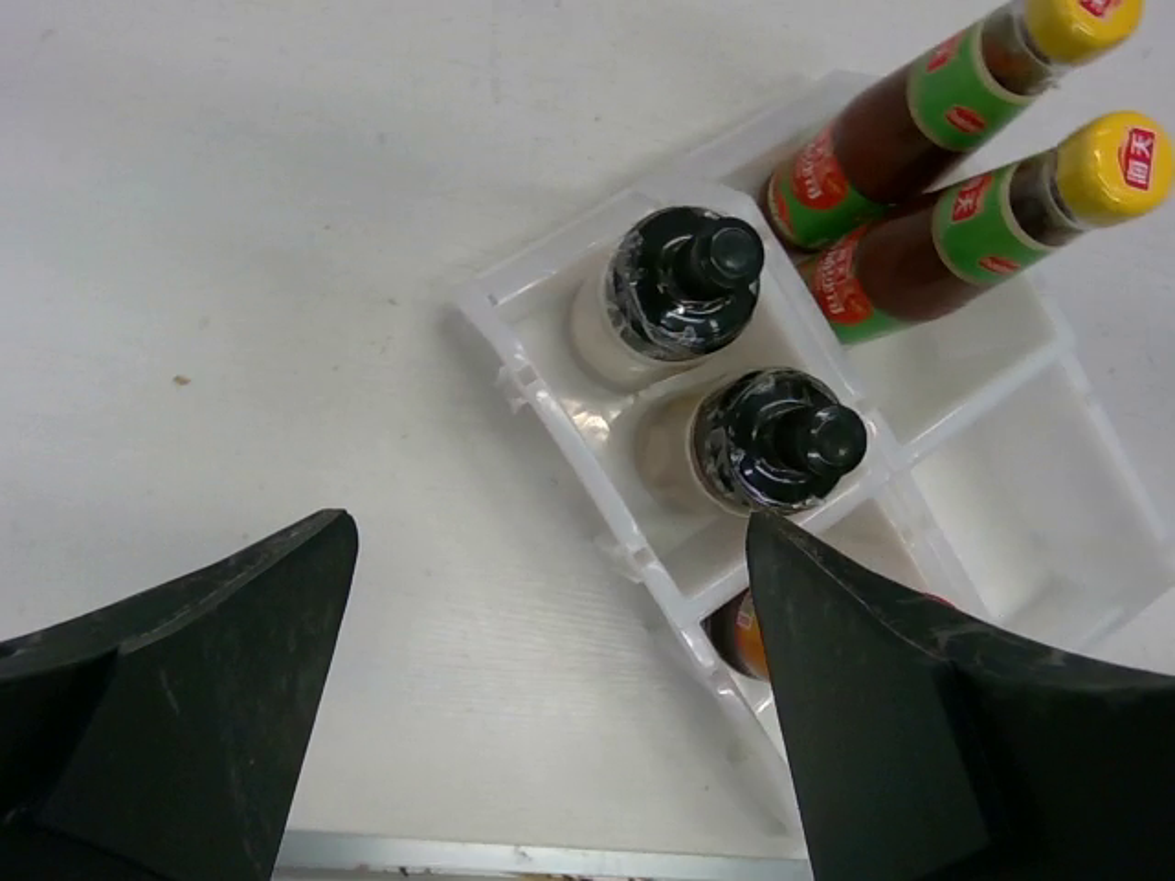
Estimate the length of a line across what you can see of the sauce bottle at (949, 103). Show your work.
True size ≈ 4.1 cm
Opposite edges: (916, 59), (980, 144)
Size in pixels = √((980 - 916)² + (144 - 59)²) = 106 px
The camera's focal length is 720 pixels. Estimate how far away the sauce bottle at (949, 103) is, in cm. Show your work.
Distance = focal length × true size / size in pixels = 720 × 4.1 / 106 = 27.8 cm
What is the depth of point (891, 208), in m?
0.317
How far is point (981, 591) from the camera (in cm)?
42.5
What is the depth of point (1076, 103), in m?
0.443
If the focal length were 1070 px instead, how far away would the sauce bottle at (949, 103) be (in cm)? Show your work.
Distance = focal length × true size / size in pixels = 1070 × 4.1 / 106 = 41.4 cm
